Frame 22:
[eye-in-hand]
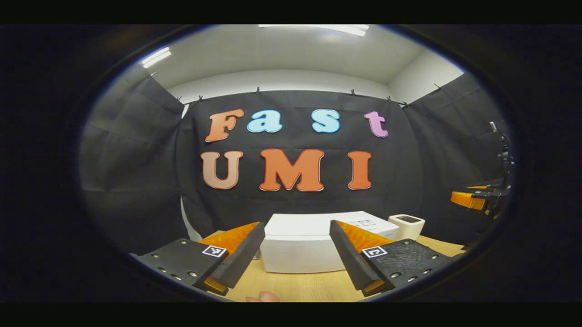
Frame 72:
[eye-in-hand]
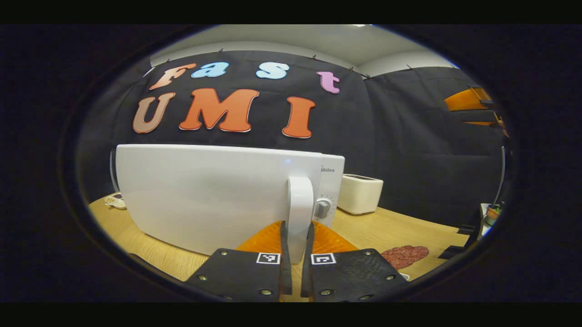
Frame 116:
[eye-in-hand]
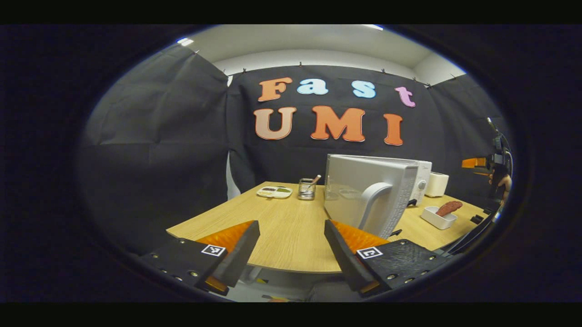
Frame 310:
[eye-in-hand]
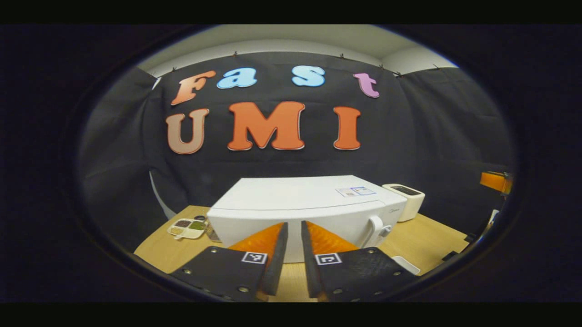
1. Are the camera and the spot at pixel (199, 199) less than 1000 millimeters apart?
Yes
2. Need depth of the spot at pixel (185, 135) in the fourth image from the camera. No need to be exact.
It's about 671 millimeters away.
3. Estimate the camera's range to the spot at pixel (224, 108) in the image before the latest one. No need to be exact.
1113 millimeters or so.
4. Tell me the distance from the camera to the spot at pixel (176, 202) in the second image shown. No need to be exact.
About 123 millimeters from the camera.
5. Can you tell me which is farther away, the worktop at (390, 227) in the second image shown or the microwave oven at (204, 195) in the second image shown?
The worktop is further.
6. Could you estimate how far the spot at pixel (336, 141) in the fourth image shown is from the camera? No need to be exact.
The camera is 756 millimeters from the spot at pixel (336, 141) in the fourth image shown.
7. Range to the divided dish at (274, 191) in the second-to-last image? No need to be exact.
The depth is 736 millimeters.
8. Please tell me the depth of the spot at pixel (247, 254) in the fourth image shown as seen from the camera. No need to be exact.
Roughly 73 millimeters from the viewpoint.
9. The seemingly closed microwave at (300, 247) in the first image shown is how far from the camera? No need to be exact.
I'd say 367 millimeters.
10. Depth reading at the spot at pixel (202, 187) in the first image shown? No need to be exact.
Depth: 799 millimeters.
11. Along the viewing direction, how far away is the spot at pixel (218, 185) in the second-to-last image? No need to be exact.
Close to 1075 millimeters.
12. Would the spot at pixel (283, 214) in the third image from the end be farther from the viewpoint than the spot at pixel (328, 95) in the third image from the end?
No
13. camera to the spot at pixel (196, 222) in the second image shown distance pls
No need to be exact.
It's roughly 130 millimeters from the lens.
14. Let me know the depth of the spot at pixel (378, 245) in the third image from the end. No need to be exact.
Estimated at 221 millimeters.
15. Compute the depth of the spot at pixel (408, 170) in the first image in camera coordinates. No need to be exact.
Roughly 650 millimeters.
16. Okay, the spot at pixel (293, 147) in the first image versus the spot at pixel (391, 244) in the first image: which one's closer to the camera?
The spot at pixel (391, 244) in the first image is in front.
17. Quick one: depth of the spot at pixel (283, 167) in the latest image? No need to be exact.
Depth: 749 millimeters.
